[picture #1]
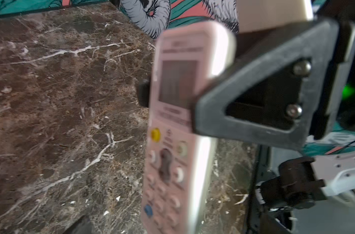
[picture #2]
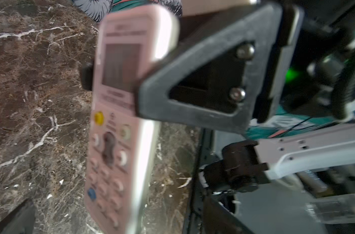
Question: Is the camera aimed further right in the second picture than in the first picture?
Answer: yes

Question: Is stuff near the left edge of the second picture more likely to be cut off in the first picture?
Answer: no

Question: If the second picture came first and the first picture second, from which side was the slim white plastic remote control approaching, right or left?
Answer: left

